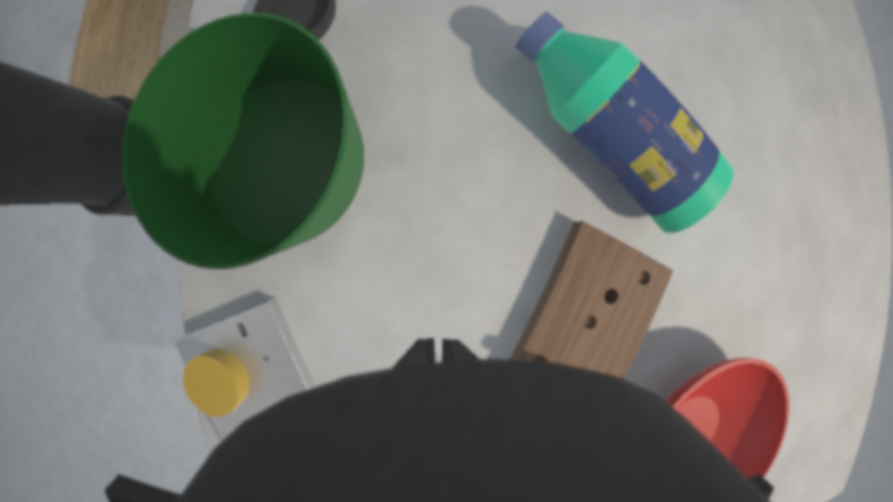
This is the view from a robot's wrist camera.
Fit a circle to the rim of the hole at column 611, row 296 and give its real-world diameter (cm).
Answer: 1.0
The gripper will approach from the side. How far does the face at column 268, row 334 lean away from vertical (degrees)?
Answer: 90
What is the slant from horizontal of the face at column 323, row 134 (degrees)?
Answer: 0
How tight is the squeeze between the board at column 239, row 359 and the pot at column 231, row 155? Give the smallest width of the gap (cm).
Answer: 3.2
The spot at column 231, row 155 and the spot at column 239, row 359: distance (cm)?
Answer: 13.1
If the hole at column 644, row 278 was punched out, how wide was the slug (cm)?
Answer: 0.9
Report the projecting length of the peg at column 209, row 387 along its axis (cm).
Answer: 1.8
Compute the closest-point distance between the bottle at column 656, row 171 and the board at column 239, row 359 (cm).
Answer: 20.1
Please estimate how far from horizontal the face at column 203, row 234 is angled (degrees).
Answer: 85
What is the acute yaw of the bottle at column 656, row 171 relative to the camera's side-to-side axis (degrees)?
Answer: 43
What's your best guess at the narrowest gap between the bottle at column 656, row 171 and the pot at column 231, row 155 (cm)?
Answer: 9.9
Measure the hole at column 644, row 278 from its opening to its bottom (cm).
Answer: 0.4
